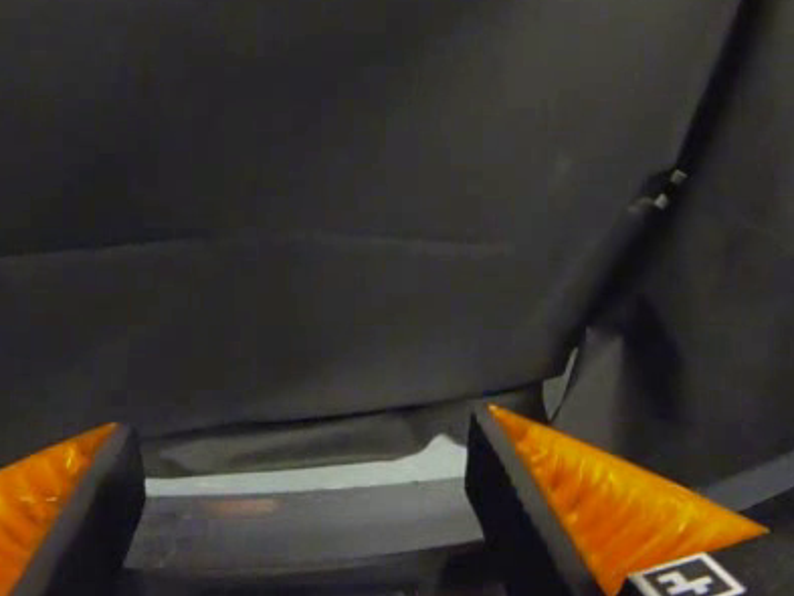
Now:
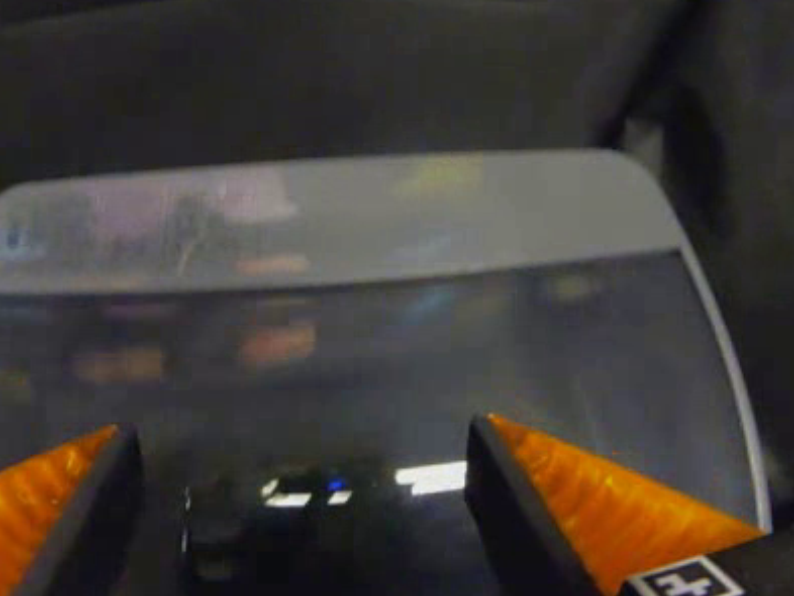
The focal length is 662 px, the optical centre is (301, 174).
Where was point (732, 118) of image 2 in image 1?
[694, 327]
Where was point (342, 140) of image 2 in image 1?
[305, 366]
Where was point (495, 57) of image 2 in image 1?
[459, 286]
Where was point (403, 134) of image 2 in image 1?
[366, 359]
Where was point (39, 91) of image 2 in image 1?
[5, 320]
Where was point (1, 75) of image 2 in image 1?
out of view
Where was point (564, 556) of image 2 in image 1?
on the gripper
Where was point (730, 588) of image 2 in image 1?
on the gripper
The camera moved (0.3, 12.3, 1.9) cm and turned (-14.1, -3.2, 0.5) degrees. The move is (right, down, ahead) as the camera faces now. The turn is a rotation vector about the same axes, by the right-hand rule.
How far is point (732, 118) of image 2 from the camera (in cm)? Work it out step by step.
Match in image 1: (694, 327)
Lens distortion: too large to triangulate
Depth ≈ 71.0 cm
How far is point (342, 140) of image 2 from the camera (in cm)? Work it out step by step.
Match in image 1: (305, 366)
Lens distortion: too large to triangulate
Depth ≈ 82.3 cm
